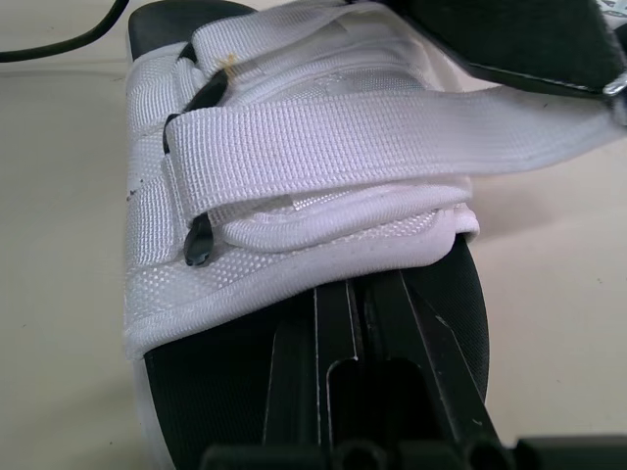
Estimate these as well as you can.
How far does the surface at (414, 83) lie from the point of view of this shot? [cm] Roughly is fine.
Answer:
10
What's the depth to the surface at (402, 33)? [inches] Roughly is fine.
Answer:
4
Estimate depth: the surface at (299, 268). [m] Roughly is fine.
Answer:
0.08
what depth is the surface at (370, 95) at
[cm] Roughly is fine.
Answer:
9
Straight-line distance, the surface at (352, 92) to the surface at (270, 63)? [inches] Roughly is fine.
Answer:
1
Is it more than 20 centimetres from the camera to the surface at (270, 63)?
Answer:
no
